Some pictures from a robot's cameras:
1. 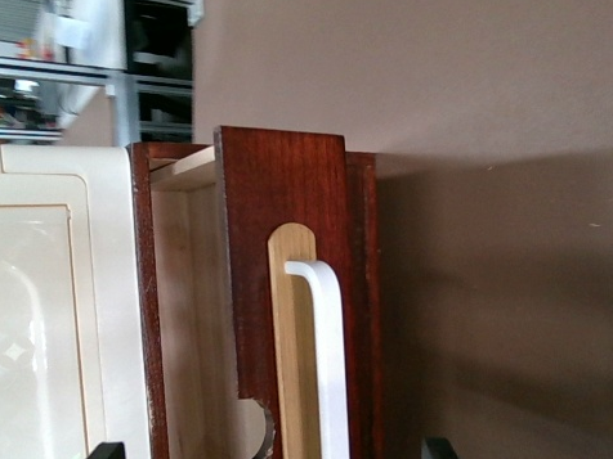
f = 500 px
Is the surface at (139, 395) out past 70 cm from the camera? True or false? false
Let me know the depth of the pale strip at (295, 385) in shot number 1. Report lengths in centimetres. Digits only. 25.9
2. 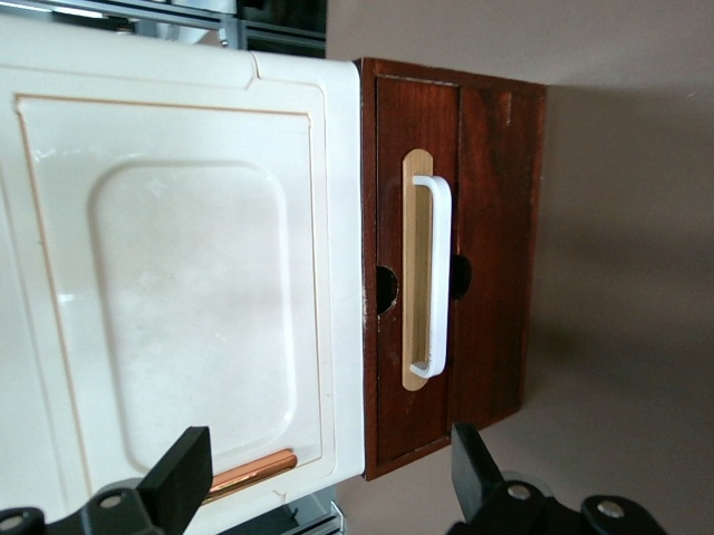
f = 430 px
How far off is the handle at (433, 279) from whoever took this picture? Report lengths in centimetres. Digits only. 33.9
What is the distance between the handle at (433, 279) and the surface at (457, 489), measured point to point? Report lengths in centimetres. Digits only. 21.3
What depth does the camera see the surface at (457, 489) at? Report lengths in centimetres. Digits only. 13.8
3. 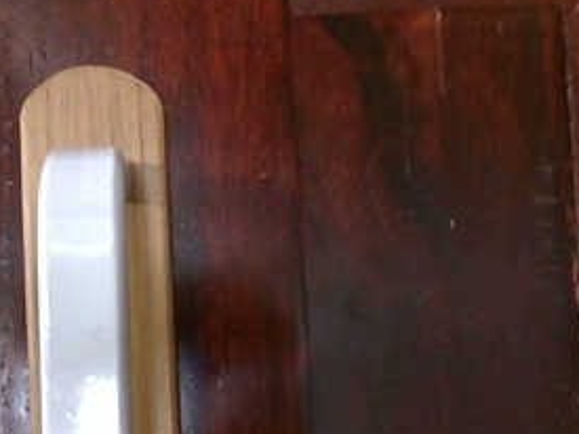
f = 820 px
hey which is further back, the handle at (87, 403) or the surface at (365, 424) surface at (365, 424)
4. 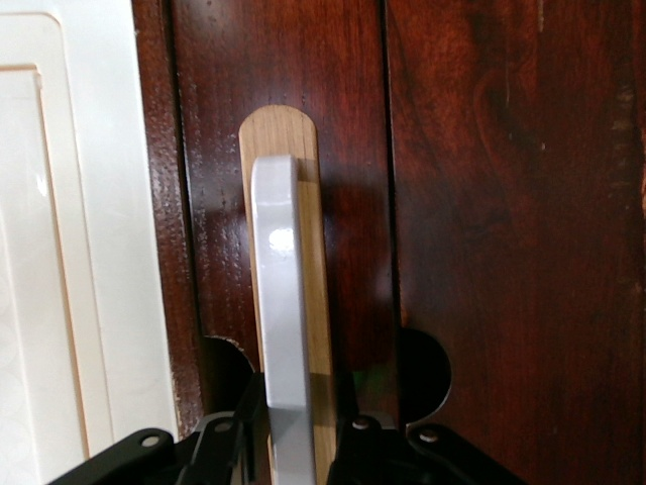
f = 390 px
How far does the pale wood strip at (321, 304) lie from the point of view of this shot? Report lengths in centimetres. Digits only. 14.4
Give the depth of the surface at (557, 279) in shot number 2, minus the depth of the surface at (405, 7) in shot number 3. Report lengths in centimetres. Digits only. 14.3
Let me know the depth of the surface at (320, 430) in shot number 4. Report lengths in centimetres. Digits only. 14.5
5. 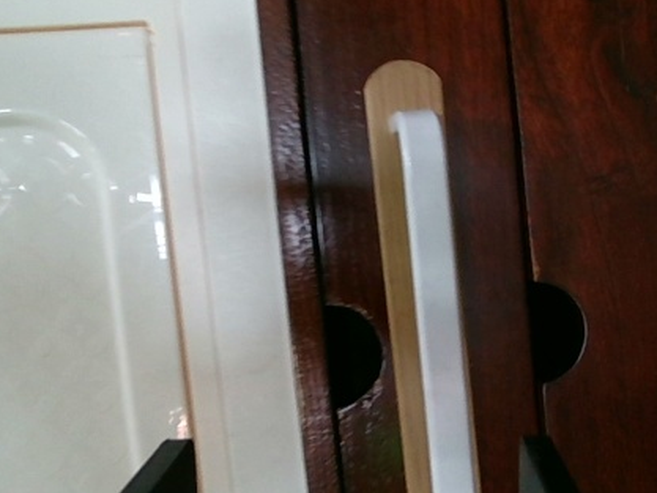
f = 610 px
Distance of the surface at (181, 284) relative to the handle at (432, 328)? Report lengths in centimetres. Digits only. 9.6
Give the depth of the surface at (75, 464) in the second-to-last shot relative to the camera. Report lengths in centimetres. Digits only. 16.9
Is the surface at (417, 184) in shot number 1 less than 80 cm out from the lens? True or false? true
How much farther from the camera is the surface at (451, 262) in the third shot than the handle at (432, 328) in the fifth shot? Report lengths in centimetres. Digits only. 6.7
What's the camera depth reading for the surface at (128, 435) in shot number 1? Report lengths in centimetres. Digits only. 33.4
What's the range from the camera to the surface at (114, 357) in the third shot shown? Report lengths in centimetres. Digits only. 12.7
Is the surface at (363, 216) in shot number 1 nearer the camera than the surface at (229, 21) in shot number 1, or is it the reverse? surface at (363, 216) in shot number 1
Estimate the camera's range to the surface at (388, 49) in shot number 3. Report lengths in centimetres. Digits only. 27.3
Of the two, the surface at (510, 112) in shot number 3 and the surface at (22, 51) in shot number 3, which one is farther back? surface at (510, 112) in shot number 3
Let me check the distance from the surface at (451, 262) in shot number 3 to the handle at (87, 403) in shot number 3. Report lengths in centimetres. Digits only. 16.7
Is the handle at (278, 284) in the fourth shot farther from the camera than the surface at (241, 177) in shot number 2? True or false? false
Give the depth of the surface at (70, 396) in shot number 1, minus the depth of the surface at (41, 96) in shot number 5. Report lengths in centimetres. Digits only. 8.7
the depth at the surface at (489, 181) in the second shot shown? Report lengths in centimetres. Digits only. 38.6
